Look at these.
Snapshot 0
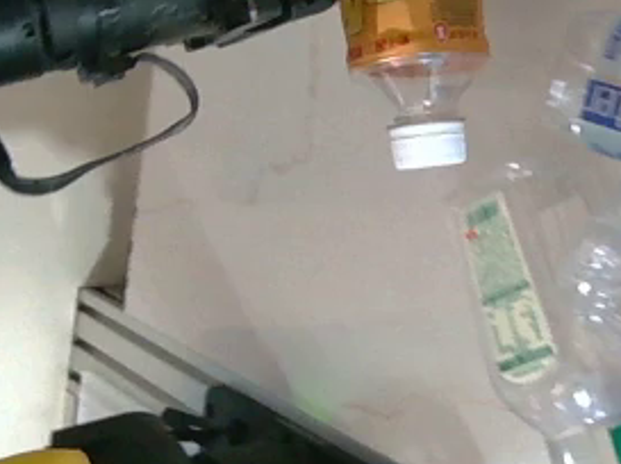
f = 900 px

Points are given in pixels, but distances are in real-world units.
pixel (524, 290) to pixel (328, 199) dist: 208 mm
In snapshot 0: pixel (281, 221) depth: 576 mm
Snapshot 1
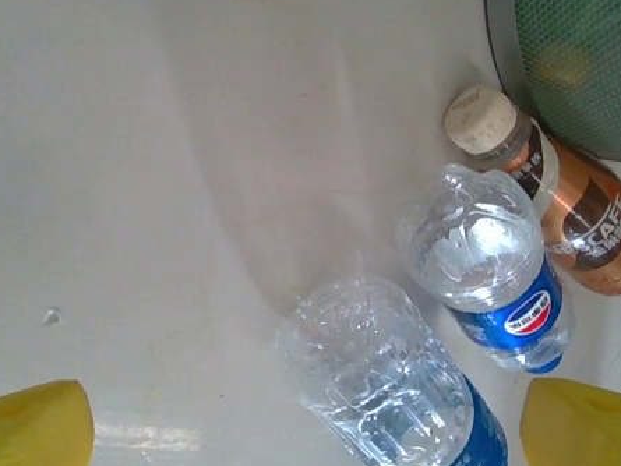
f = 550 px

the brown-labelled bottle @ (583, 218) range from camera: 287 mm
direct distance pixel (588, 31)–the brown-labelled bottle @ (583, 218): 95 mm
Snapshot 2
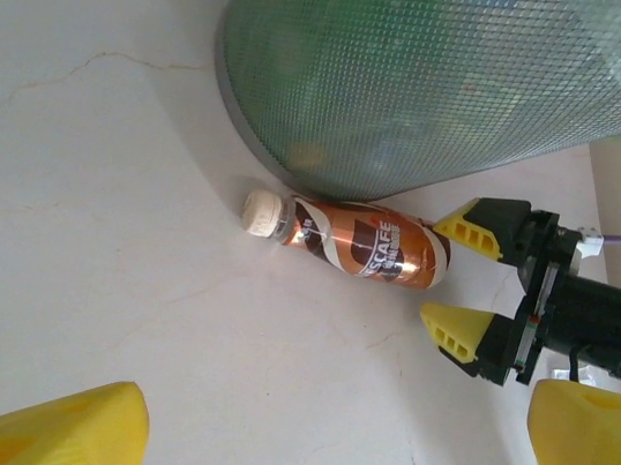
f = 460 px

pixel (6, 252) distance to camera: 250 mm
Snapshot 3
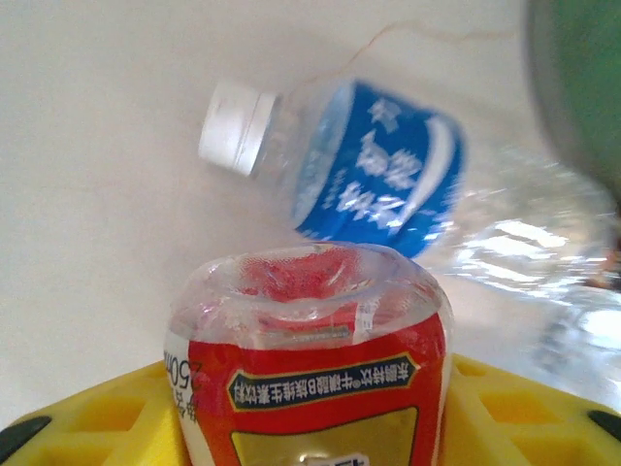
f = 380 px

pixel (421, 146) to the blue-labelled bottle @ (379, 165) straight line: 16 mm
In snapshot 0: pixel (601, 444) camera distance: 344 mm
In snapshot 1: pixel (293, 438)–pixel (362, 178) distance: 128 mm
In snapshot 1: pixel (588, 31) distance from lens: 246 mm
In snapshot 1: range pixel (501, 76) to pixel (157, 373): 231 mm
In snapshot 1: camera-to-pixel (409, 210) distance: 273 mm
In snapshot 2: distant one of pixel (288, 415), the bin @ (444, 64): pixel (288, 415)
